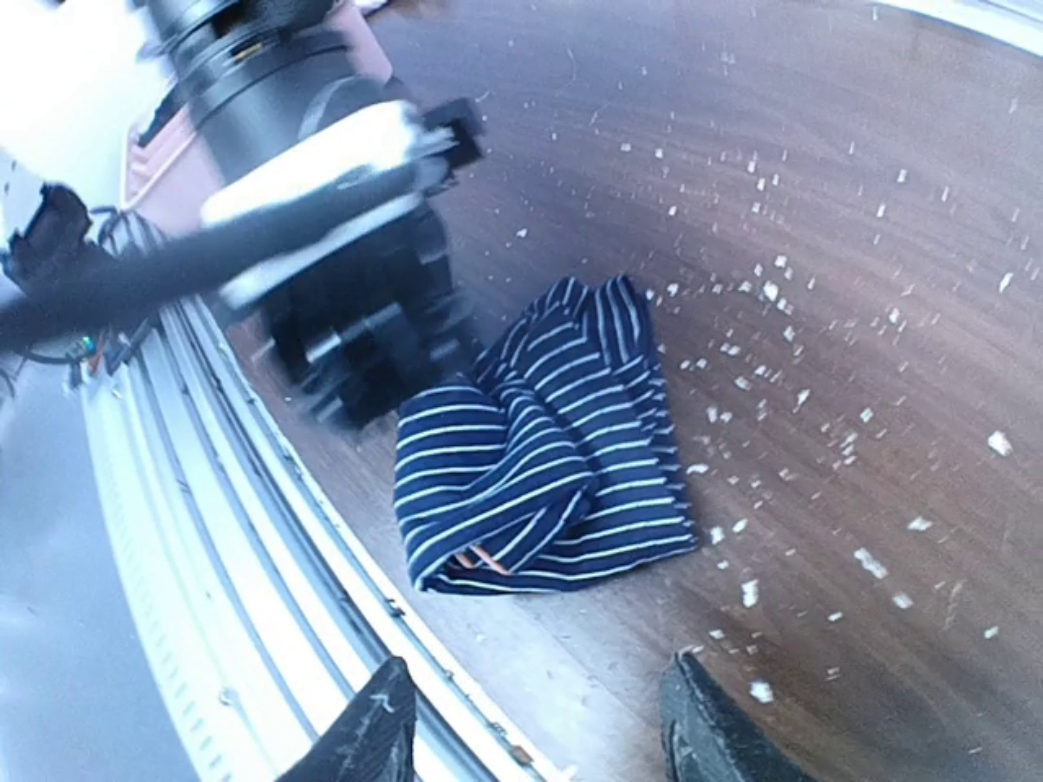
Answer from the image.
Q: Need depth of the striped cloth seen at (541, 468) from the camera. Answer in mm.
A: Around 169 mm.
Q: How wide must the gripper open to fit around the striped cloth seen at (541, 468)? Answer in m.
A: 0.095 m, roughly.
